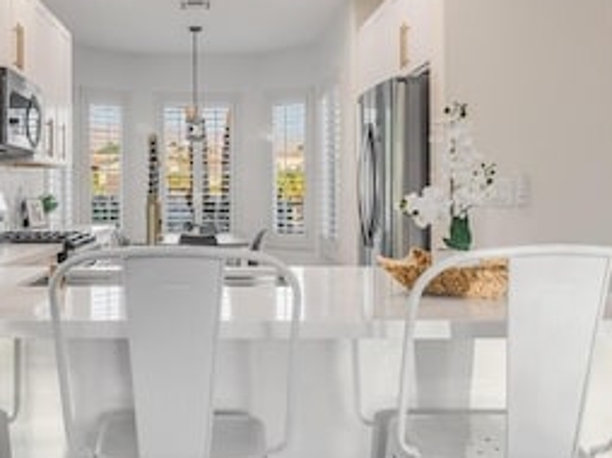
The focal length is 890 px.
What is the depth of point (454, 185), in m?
2.01
